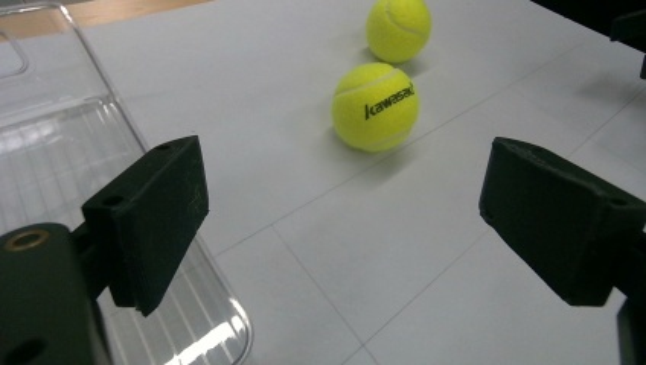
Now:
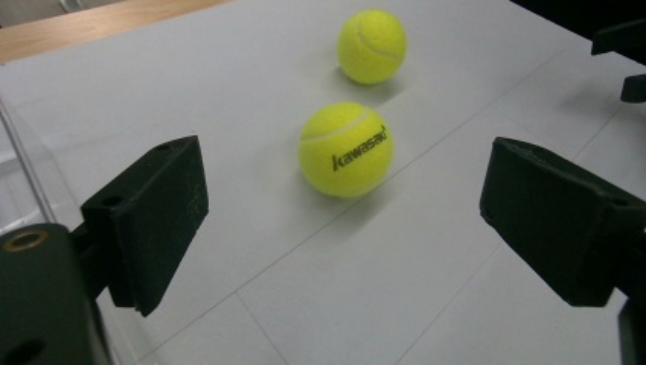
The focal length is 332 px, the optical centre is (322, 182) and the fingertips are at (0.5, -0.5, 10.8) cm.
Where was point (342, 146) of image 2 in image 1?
[374, 96]
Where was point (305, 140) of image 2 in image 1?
[340, 94]
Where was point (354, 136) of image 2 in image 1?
[385, 87]
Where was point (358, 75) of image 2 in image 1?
[385, 53]
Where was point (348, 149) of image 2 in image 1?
[379, 99]
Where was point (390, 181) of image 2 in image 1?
[414, 144]
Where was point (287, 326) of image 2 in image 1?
[318, 256]
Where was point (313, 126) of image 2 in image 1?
[347, 81]
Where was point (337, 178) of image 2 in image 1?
[368, 127]
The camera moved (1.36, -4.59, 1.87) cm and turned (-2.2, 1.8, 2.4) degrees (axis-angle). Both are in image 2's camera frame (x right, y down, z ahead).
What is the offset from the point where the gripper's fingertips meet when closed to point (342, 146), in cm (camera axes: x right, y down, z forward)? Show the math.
Match in image 1: (374, 96)
Lens distortion: small
Without the rotation = (374, 96) rotated by (2.2, -1.8, -2.4) degrees = (360, 81)
Parallax in y = 81 - 146 = -65 px
Pixels from centre = 81 - 182 = -101 px
Depth = (focal length · move down - pixels from centre · move ahead) / parallax = (332 · (-4.59) - (-101) · 1.87) / (-65) = (-1523.88 - (-188.87)) / (-65) = -1335.01 / (-65) = 20.5 cm
Right of the camera = (x - centre x) · depth / focal length = (342 - 322) · 20.5 / 332 = 1.2 cm
Down from the camera = (y - centre y) · depth / focal length = (146 - 182) · 20.5 / 332 = -2.2 cm
Offset = (right, down, depth) - fingertips = (1.2, -2.2, 20.5) - (0.5, -0.5, 10.8) = (0.7, -1.7, 9.7) cm
If I closed now, would that point be between the fingertips? no
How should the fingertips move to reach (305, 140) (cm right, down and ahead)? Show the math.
Match in image 1: (340, 94)
Lens distortion: small
Without the rotation = (340, 94) rotated by (2.2, -1.8, -2.4) degrees = (326, 80)
Parallax in y = 80 - 140 = -60 px
Pixels from centre = 80 - 182 = -102 px
Depth = (focal length · move down - pixels from centre · move ahead) / parallax = (332 · (-4.59) - (-102) · 1.87) / (-60) = (-1523.88 - (-190.74)) / (-60) = -1333.14 / (-60) = 22.2 cm
Right of the camera = (x - centre x) · depth / focal length = (305 - 322) · 22.2 / 332 = -1.1 cm
Down from the camera = (y - centre y) · depth / focal length = (140 - 182) · 22.2 / 332 = -2.8 cm
Offset = (right, down, depth) - fingertips = (-1.1, -2.8, 22.2) - (0.5, -0.5, 10.8) = (-1.6, -2.3, 11.4) cm
If I closed now, would that point be between the fingertips? no
